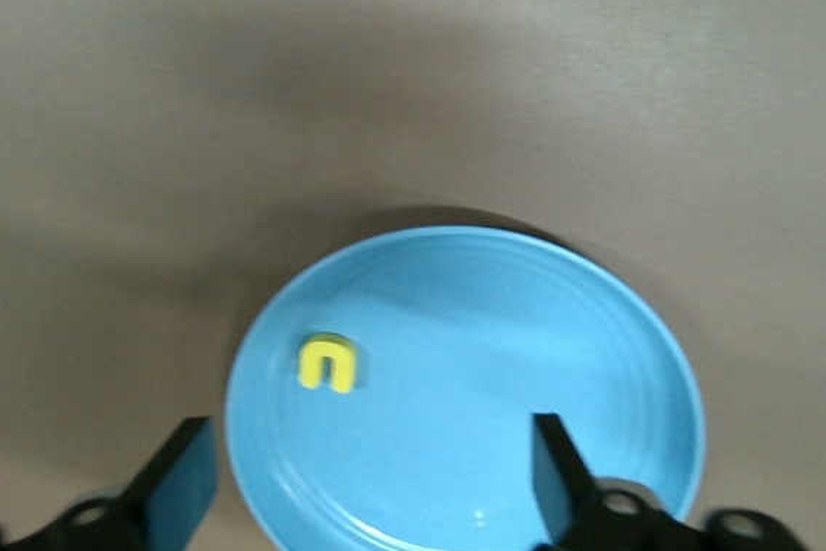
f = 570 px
1. Where's the plate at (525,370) relative to the claw, left or right?
[A] right
[B] left
[A] right
2. how far ahead of the gripper tips is the plate along its axis
[A] 10.4 inches
[B] 5.7 inches
[C] 3.1 inches
[D] 19.0 inches
[C] 3.1 inches
